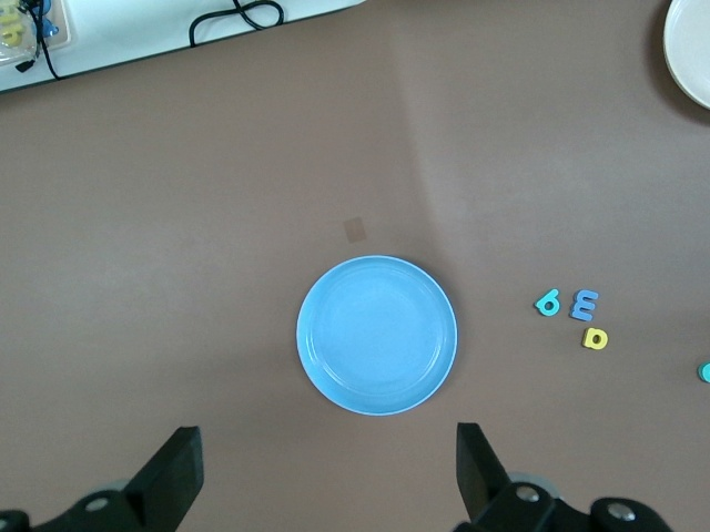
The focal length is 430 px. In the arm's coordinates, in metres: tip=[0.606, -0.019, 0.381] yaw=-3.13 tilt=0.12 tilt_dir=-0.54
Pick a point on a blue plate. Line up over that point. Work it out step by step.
Blue plate: at (375, 331)
Where the gripper would land: (383, 312)
Offset right in the picture ≈ -0.010 m
Offset up in the picture ≈ -0.025 m
Picture right, in the arm's axes = (cos(yaw), sin(yaw)) = (cos(-3.13), sin(-3.13)) = (-1.000, -0.012)
Picture up, in the arm's axes = (-sin(yaw), cos(yaw)) = (0.012, -1.000)
Move = offset right · picture right + offset up · picture up = -0.010 · (-1.000, -0.012) + (-0.025) · (0.012, -1.000) = (0.010, 0.025) m
New position = tip + move = (0.606, -0.019) + (0.010, 0.025) = (0.616, 0.006) m
Distance to move = √(0.010² + 0.025²) = 0.027 m
Lined up to begin with (within 0.02 m)? 0.027 ≥ 0.02, so no
